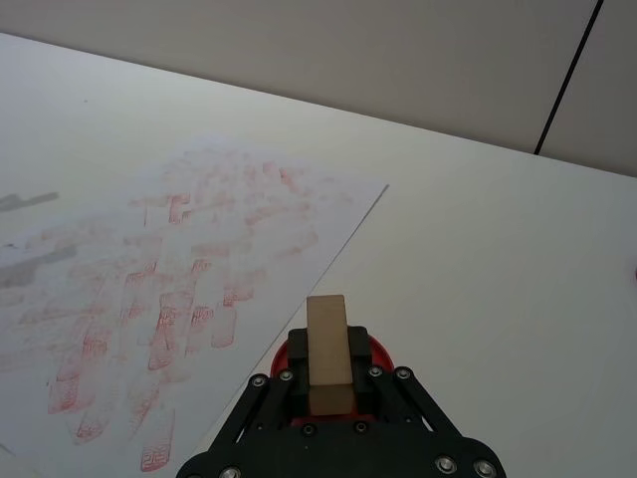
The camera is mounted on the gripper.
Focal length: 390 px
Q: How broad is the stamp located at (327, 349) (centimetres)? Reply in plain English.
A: Maybe 1.7 centimeters.
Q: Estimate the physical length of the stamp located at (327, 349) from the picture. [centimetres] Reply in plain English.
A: Around 4.8 centimeters, longest side.
